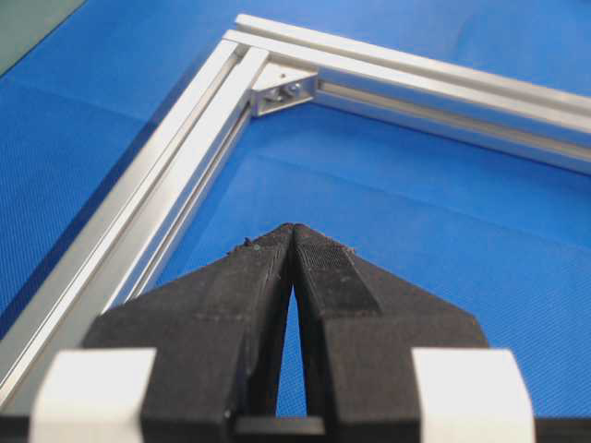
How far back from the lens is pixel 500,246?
approximately 28.1 centimetres
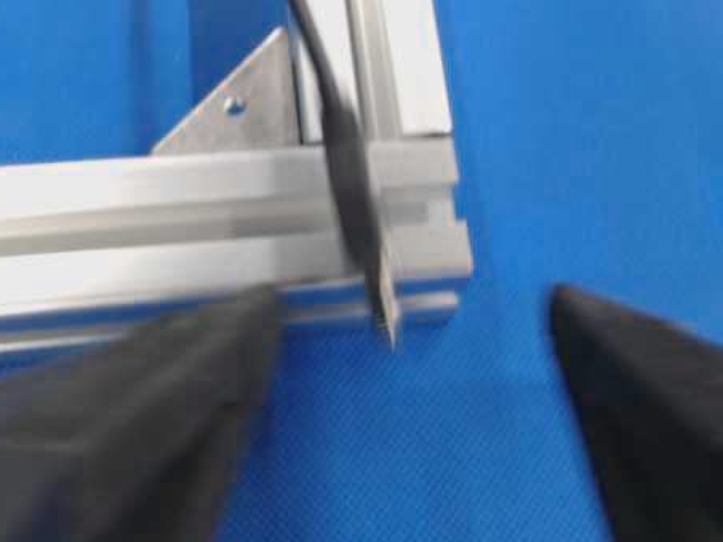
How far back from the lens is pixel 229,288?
approximately 19.6 centimetres
